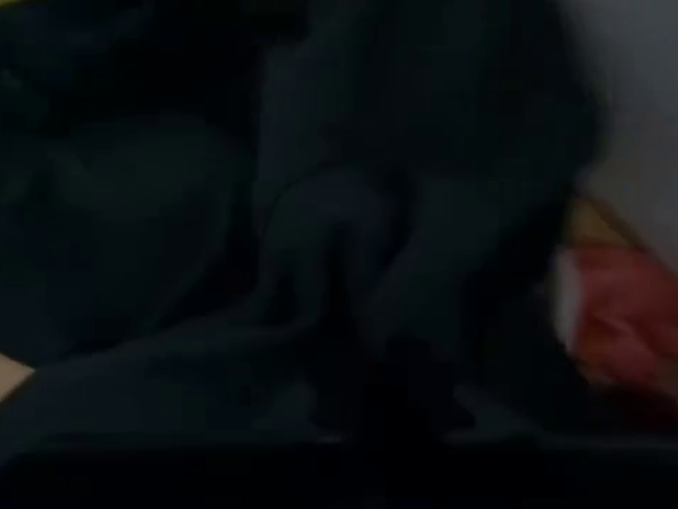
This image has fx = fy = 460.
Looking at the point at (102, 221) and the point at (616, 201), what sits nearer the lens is the point at (102, 221).
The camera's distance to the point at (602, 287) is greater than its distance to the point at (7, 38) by 44 mm.
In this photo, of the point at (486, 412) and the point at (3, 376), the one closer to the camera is the point at (486, 412).
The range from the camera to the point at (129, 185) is 182 mm.
